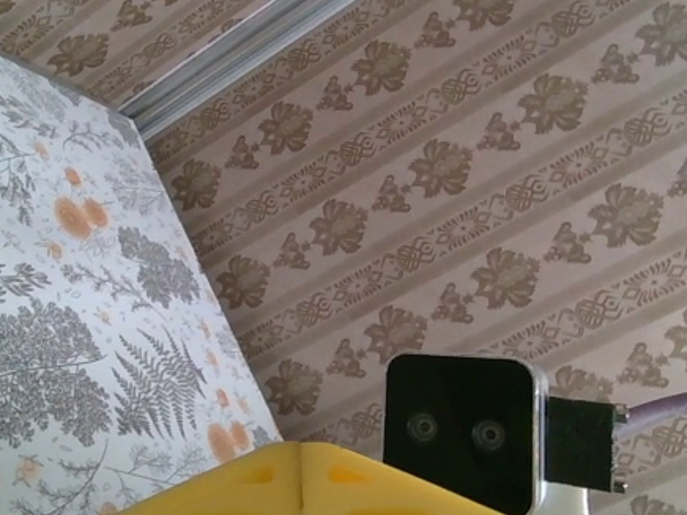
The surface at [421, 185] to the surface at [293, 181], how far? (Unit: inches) Looks like 6.0 in.
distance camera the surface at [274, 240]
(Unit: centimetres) Approximately 74.3 cm.
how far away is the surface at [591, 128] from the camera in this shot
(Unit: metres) Its depth is about 0.671 m.
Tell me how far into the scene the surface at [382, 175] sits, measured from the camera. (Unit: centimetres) Somewhere near 71.8 cm.
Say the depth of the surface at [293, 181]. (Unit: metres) The camera is 0.743 m from the surface at [293, 181].
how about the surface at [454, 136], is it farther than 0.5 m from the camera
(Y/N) Y.
